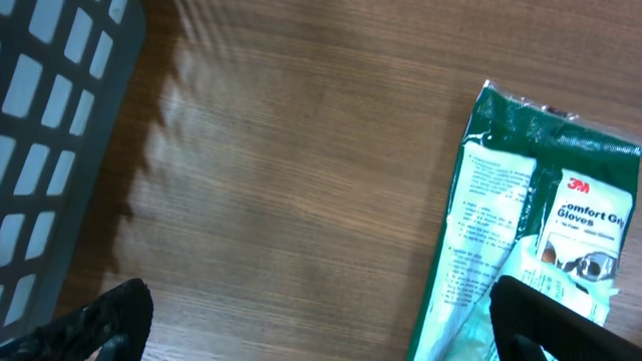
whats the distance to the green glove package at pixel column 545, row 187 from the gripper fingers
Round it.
roughly 8 in
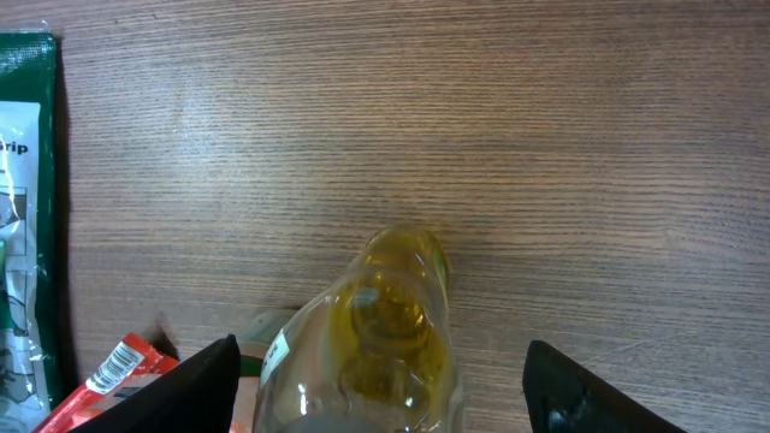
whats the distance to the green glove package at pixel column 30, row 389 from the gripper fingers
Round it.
roughly 10 in
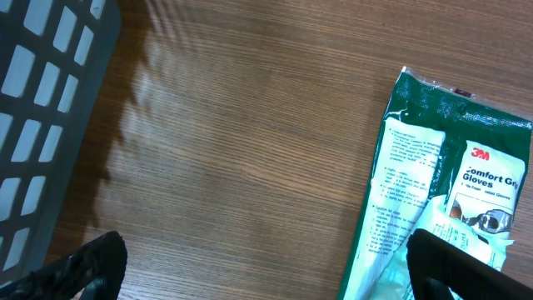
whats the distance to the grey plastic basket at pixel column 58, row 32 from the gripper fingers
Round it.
roughly 7 in
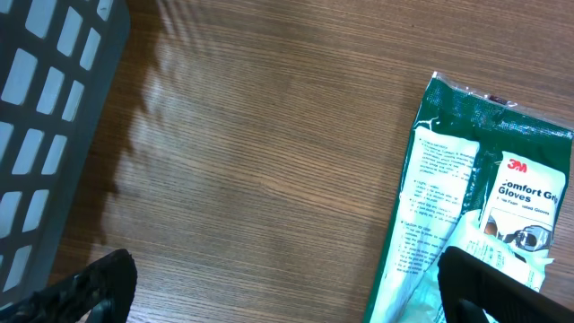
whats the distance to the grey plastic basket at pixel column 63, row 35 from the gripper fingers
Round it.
roughly 7 in
